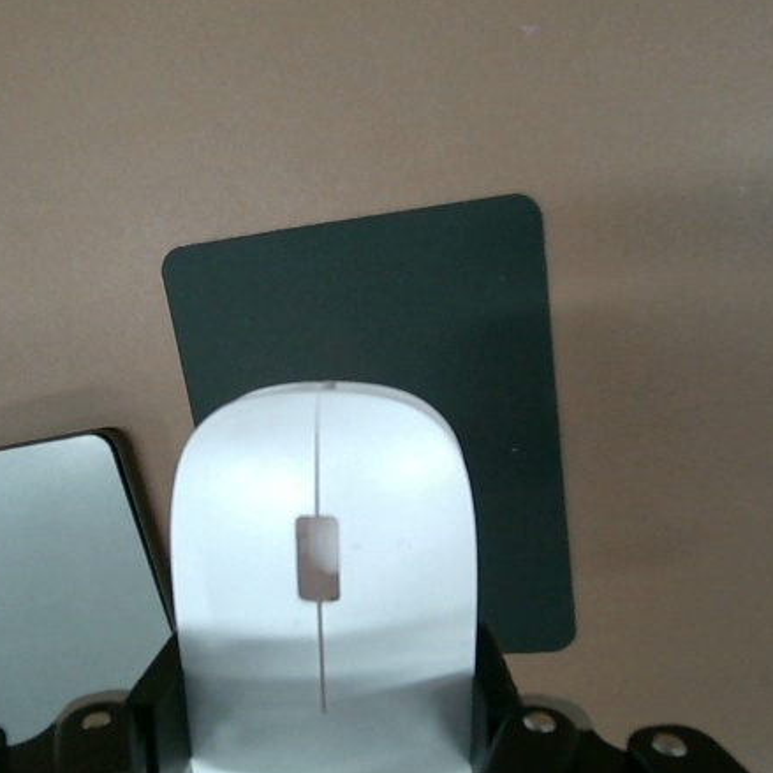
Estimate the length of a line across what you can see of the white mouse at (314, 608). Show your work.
Actual size ~ 5.6 cm
Endpoints: (176, 608), (474, 608)
Apparent size = 474 - 176 = 298 px
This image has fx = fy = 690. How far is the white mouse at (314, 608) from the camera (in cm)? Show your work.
Depth = focal length * actual size / apparent size = 690 * 5.6 / 298 = 13.0 cm
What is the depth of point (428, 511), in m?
0.12
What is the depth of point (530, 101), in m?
0.26
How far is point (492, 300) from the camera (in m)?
0.28
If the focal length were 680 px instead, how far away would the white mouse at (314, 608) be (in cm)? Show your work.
Depth = focal length * actual size / apparent size = 680 * 5.6 / 298 = 12.8 cm
